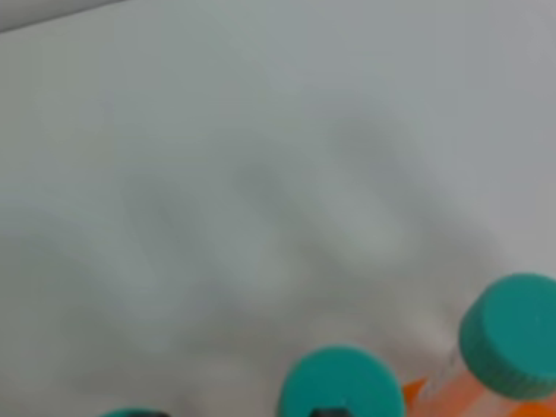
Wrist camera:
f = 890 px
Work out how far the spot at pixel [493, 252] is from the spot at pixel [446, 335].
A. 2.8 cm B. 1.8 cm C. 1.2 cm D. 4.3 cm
D.
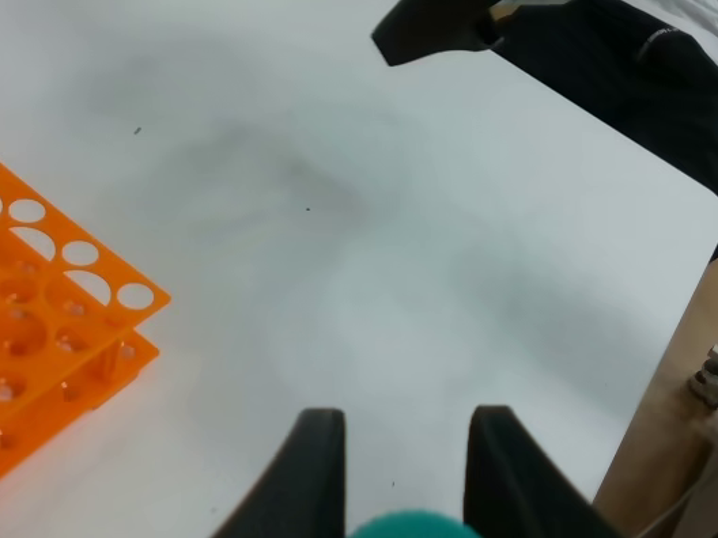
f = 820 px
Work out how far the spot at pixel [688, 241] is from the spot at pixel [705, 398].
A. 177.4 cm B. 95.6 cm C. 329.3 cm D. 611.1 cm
B.
